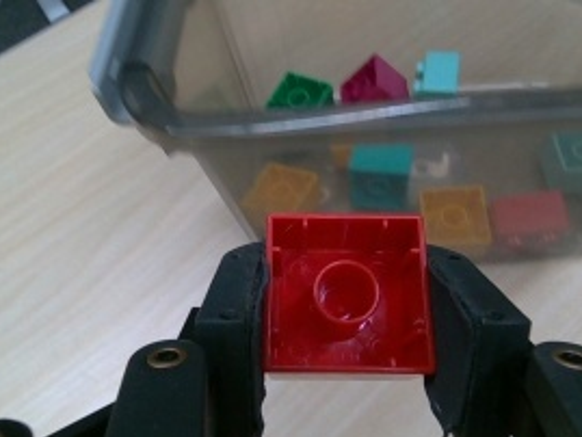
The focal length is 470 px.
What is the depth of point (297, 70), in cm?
30.7
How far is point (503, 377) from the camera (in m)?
0.075
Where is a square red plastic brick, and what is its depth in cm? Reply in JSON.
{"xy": [347, 293], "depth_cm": 9.9}
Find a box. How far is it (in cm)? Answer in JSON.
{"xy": [197, 91], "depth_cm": 20.5}
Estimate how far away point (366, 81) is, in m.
0.286
